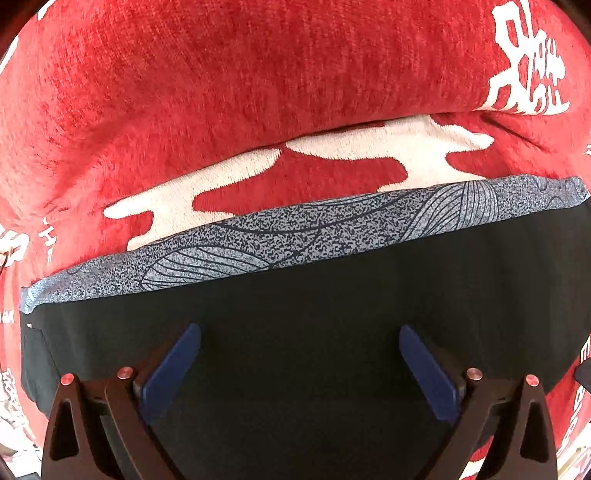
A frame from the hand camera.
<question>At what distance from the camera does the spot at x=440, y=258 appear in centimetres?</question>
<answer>16.0 centimetres</answer>
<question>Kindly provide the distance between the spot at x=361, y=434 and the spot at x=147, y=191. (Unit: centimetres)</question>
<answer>33.7 centimetres</answer>
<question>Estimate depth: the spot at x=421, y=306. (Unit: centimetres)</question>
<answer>14.7 centimetres</answer>
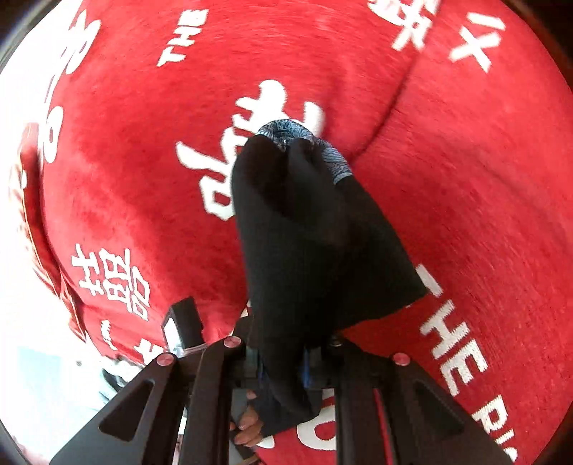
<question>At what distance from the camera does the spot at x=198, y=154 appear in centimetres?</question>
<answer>23.5 centimetres</answer>
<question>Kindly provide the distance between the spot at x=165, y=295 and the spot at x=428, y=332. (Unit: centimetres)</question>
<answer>40.3 centimetres</answer>
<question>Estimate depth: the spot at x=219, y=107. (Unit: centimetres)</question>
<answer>20.8 centimetres</answer>
